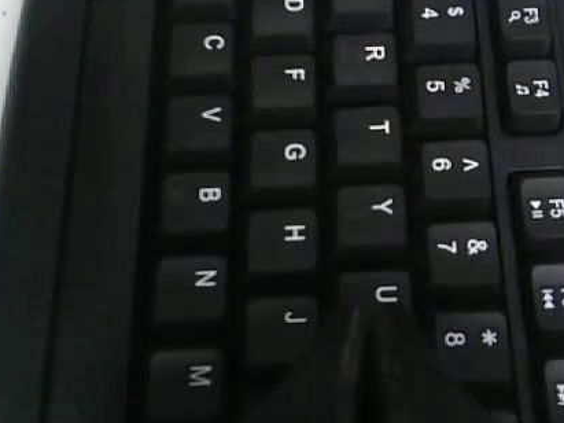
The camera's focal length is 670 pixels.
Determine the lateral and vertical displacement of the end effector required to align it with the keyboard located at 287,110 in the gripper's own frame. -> It's 1.7 centimeters left and 3.9 centimeters up in the gripper's frame.
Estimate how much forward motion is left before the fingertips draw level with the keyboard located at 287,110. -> 5.2 centimeters along the approach axis.
